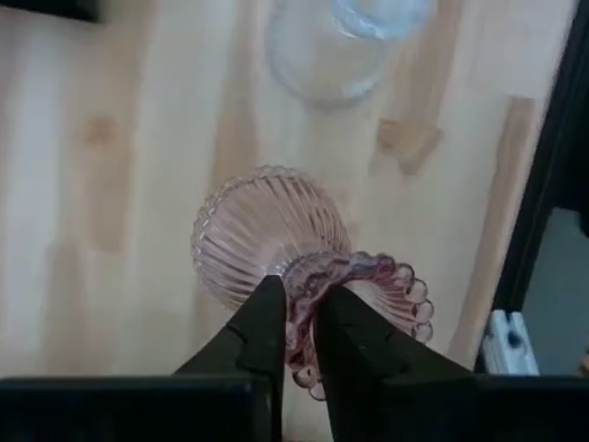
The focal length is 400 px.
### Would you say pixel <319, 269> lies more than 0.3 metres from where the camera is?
no

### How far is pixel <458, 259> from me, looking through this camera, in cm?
About 27.5 centimetres.

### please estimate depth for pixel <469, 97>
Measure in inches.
9.9 inches.

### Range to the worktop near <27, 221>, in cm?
Around 22.4 centimetres.

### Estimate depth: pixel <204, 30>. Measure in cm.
21.9 centimetres, roughly.

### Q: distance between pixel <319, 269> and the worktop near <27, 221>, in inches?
Roughly 7.9 inches in a straight line.

